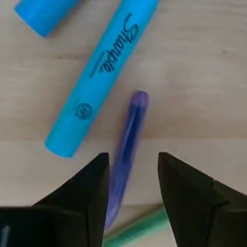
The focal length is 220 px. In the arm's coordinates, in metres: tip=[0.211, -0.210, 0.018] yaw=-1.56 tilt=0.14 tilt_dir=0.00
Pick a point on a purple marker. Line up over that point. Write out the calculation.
Purple marker: pixel (130, 130)
Going straight down, the gripper lands at: (131, 147)
Gap right in the image ≈ -0.001 m
Gap up in the image ≈ 0.011 m
Image right, in the arm's axes = (cos(yaw), sin(yaw)) = (cos(-1.56), sin(-1.56)) = (0.011, -1.000)
Image up, in the arm's axes = (-sin(yaw), cos(yaw)) = (1.000, 0.011)
Move = gap right × image right + gap up × image up = -0.001 × (0.011, -1.000) + 0.011 × (1.000, 0.011) = (0.011, 0.001) m
Goal = tip + move = (0.211, -0.210) + (0.011, 0.001) = (0.222, -0.209) m
Length of the move = √(0.011² + 0.001²) = 0.011 m
Lined up already (within 0.02 m)? 0.011 < 0.02, so yes
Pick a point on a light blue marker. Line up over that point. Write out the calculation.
Light blue marker: pixel (103, 72)
Going straight down, the gripper lands at: (131, 147)
Gap right in the image ≈ -0.017 m
Gap up in the image ≈ 0.045 m
Image right, in the arm's axes = (cos(yaw), sin(yaw)) = (cos(-1.56), sin(-1.56)) = (0.011, -1.000)
Image up, in the arm's axes = (-sin(yaw), cos(yaw)) = (1.000, 0.011)
Move = gap right × image right + gap up × image up = -0.017 × (0.011, -1.000) + 0.045 × (1.000, 0.011) = (0.045, 0.017) m
Goal = tip + move = (0.211, -0.210) + (0.045, 0.017) = (0.256, -0.193) m
Length of the move = √(0.045² + 0.017²) = 0.048 m
Lined up already (within 0.02 m)? 0.048 ≥ 0.02, so no
